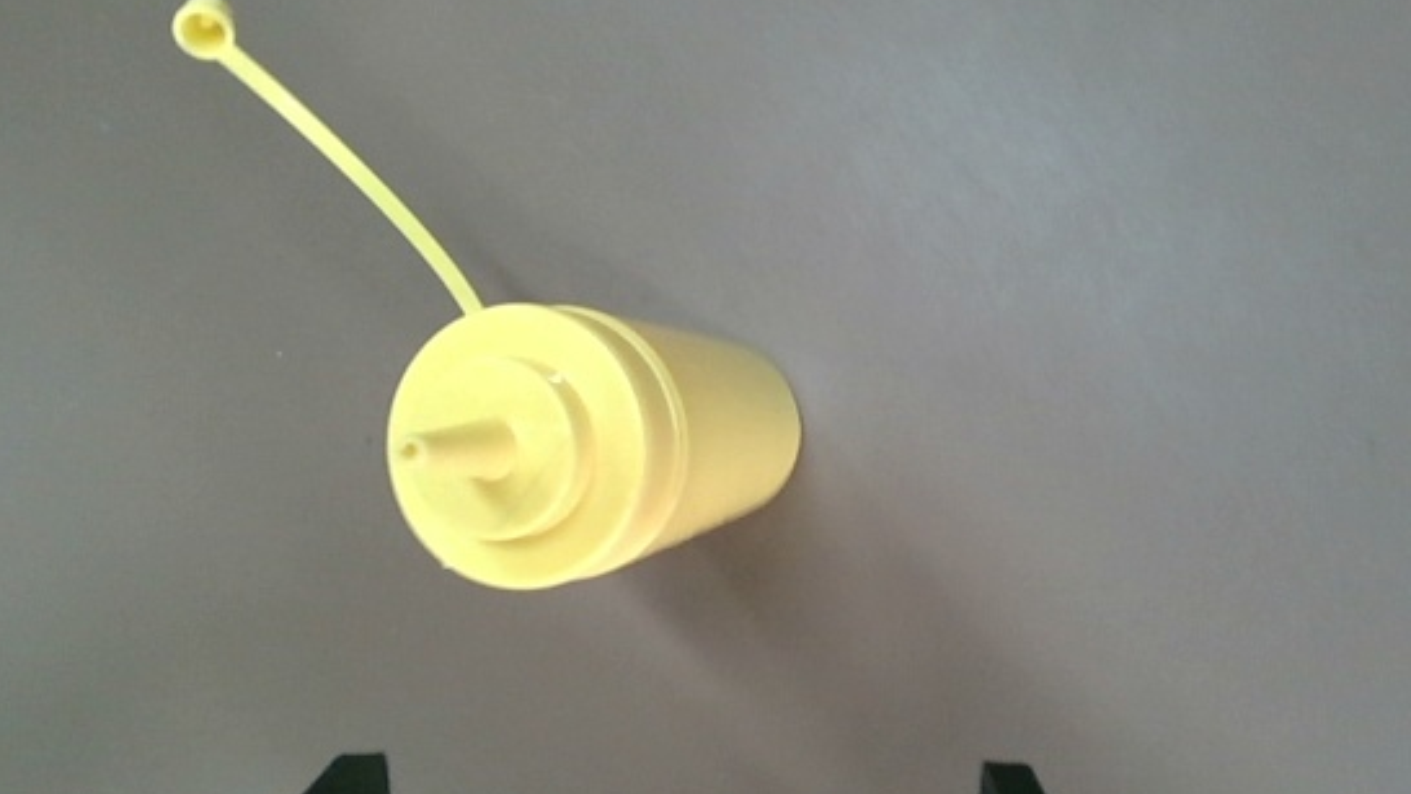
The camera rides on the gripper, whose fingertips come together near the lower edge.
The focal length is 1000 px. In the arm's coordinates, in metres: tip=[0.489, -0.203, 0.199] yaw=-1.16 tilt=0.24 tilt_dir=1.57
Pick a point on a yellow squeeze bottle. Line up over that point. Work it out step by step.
Yellow squeeze bottle: pixel (567, 440)
Where the gripper would land: (848, 574)
Gap right in the picture: about -0.034 m
Gap up in the picture: about 0.055 m
Picture right, in the arm's axes = (cos(yaw), sin(yaw)) = (cos(-1.16), sin(-1.16)) = (0.399, -0.917)
Picture up, in the arm's axes = (-sin(yaw), cos(yaw)) = (0.917, 0.399)
Move = gap right * picture right + gap up * picture up = -0.034 * (0.399, -0.917) + 0.055 * (0.917, 0.399) = (0.037, 0.053) m
Goal = tip + move = (0.489, -0.203) + (0.037, 0.053) = (0.526, -0.150) m
Length of the move = sqrt(0.037^2 + 0.053^2) = 0.065 m
Lined up to begin with (within 0.02 m)? 0.065 >= 0.02, so no
